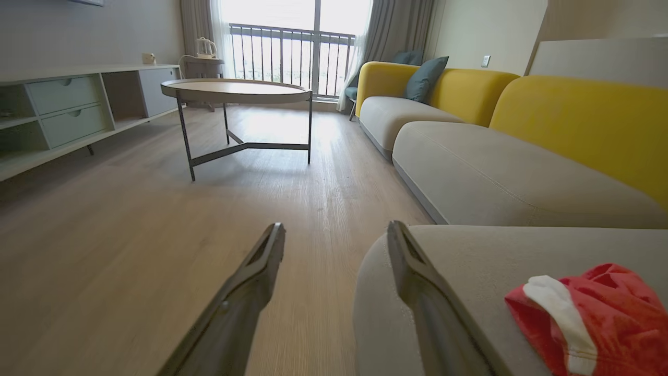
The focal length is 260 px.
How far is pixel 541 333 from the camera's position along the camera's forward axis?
248 millimetres

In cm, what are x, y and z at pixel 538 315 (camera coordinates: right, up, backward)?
(21.5, -13.6, -26.2)

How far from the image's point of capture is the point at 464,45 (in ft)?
7.999

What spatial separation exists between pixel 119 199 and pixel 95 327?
725mm

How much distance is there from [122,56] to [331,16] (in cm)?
237.1

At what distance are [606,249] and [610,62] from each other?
142.2 centimetres

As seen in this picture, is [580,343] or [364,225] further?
[364,225]

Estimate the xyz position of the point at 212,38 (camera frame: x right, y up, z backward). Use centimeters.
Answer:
(-142.4, 173.7, -299.4)

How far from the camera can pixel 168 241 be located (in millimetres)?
931

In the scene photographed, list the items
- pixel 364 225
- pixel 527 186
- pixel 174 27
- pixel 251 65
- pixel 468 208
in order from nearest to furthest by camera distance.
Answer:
pixel 527 186, pixel 468 208, pixel 364 225, pixel 174 27, pixel 251 65

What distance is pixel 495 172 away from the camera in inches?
30.45

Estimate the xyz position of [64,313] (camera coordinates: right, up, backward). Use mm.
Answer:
(-707, -335, -640)

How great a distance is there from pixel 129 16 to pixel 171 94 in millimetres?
1627

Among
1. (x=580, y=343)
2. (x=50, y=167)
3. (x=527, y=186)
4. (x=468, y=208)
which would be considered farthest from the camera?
(x=50, y=167)

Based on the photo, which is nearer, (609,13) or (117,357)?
(117,357)

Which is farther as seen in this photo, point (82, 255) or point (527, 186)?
point (82, 255)

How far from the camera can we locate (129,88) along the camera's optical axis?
1.720 metres

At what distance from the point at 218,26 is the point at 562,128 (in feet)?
11.374

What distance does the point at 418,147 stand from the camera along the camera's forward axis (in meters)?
1.238

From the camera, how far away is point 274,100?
123.1 centimetres

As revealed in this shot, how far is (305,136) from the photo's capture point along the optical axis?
2241 millimetres

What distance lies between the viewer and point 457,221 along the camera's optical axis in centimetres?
87.1

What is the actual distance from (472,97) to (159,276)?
1943mm
